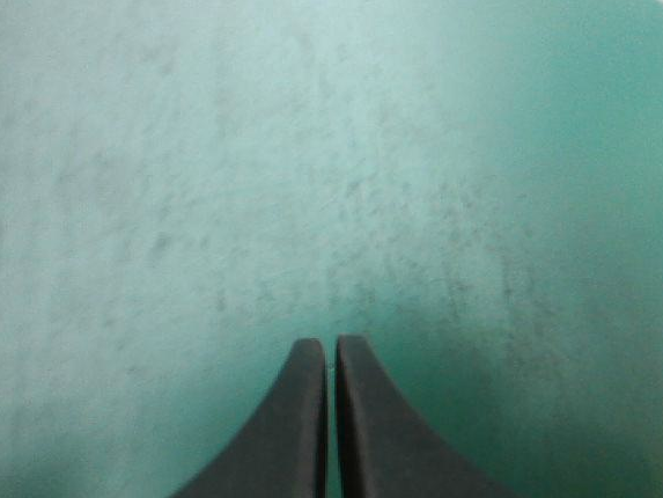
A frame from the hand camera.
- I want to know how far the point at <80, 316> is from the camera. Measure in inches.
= 7.8
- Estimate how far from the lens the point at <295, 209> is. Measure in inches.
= 10.6
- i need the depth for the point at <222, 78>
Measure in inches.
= 10.5
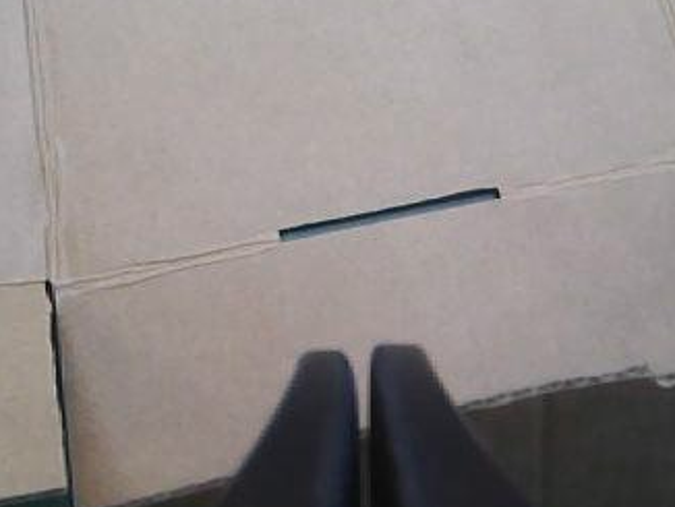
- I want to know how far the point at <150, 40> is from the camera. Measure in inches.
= 11.0
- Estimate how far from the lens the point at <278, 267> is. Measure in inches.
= 10.3
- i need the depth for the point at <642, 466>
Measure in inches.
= 7.1
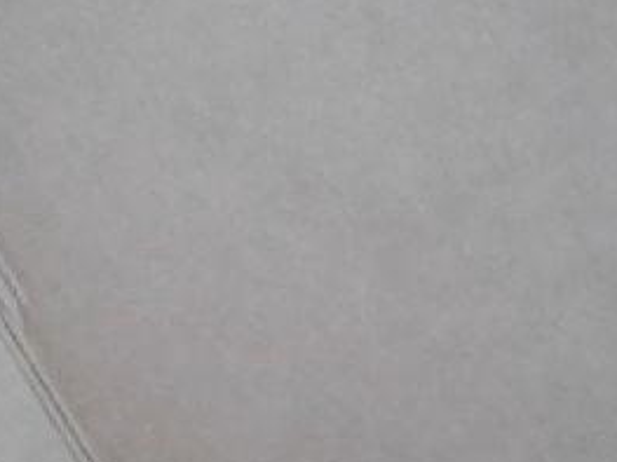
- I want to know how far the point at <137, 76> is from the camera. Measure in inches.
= 11.7
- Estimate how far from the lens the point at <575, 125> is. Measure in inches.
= 11.6
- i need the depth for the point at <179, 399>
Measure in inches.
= 10.5
